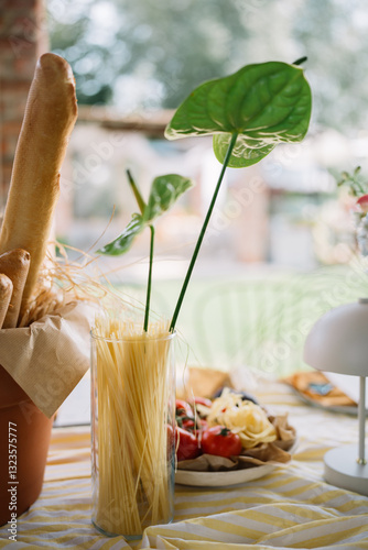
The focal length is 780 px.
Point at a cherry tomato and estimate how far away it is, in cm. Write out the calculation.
Position in the image: (220, 441)
Opposite edges: (202, 437), (240, 447)
Apparent span = √((240 − 202)² + (447 − 437)²) = 39 px
True span ≈ 5.8 cm
Distance = focal length × true span ÷ apparent span = 780 × 5.8 ÷ 39 = 116.0 cm
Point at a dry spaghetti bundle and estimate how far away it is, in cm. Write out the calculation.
Position in the image: (132, 427)
Opposite edges: (130, 323), (132, 535)
Apparent span = √((132 − 130)² + (535 − 323)²) = 212 px
True span ≈ 26.8 cm
Distance = focal length × true span ÷ apparent span = 780 × 26.8 ÷ 212 = 98.6 cm
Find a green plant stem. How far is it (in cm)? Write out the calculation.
Position in the image: (203, 233)
Opposite edges: (170, 330), (236, 132)
Apparent span = √((236 − 170)² + (330 − 132)²) = 209 px
True span ≈ 25.9 cm
Distance = focal length × true span ÷ apparent span = 780 × 25.9 ÷ 209 = 96.7 cm
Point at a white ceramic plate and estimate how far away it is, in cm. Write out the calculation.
Position in the image: (227, 475)
Opposite edges: (175, 482), (287, 463)
Apparent span = √((287 − 175)² + (482 − 463)²) = 114 px
True span ≈ 16.2 cm
Distance = focal length × true span ÷ apparent span = 780 × 16.2 ÷ 114 = 110.8 cm
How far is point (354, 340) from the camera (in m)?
1.088
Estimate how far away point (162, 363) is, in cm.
100.2
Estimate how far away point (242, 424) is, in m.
1.193
